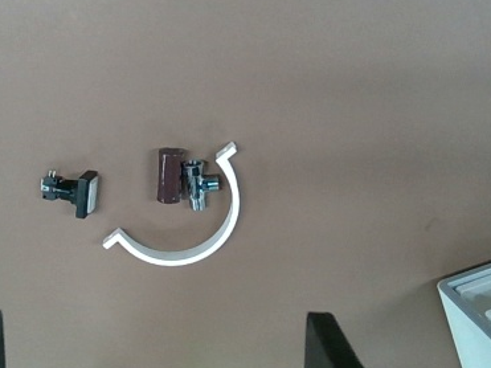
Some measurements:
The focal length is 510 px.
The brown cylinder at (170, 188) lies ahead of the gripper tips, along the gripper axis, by 0.43 m.
